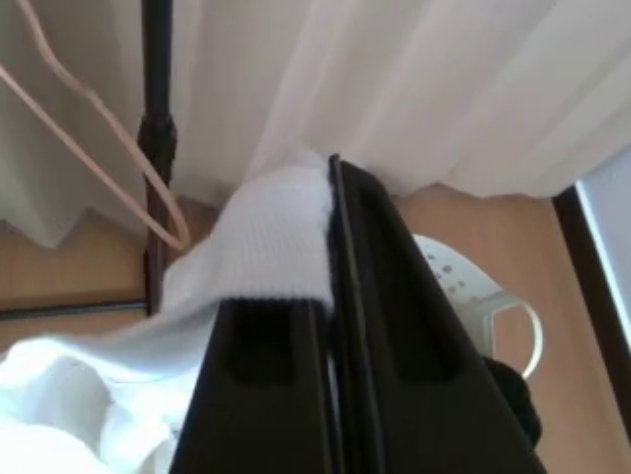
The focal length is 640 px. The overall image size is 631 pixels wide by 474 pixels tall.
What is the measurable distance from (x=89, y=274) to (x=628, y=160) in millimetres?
1151

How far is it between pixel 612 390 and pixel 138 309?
105.3cm

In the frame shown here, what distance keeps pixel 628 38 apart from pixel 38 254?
3.697 feet

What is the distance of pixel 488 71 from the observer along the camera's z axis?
1.006 metres

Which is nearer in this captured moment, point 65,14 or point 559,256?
point 65,14

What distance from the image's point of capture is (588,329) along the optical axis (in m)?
1.526

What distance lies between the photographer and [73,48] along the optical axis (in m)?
0.785

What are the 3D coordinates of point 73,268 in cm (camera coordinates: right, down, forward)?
(-49.6, 6.4, 128.1)

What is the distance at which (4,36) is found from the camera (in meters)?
0.745

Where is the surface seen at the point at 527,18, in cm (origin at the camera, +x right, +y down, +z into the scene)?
(29.0, -30.0, 88.7)

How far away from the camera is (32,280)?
4.109ft

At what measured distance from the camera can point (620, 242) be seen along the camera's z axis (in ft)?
4.726

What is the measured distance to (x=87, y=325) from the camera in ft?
4.070

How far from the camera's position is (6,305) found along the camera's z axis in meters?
1.222

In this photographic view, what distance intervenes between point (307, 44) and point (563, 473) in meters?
1.061

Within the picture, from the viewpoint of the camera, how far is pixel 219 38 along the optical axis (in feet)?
2.763

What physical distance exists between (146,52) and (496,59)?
0.700 m

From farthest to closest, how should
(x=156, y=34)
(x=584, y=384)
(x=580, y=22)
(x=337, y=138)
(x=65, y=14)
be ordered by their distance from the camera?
1. (x=584, y=384)
2. (x=337, y=138)
3. (x=580, y=22)
4. (x=65, y=14)
5. (x=156, y=34)

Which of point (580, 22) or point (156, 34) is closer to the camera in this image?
point (156, 34)

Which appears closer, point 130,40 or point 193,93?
point 130,40

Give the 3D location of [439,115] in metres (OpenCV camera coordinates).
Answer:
(0.213, -0.212, 1.122)

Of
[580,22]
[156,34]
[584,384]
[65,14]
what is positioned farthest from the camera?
[584,384]

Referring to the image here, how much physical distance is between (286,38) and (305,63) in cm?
8.0
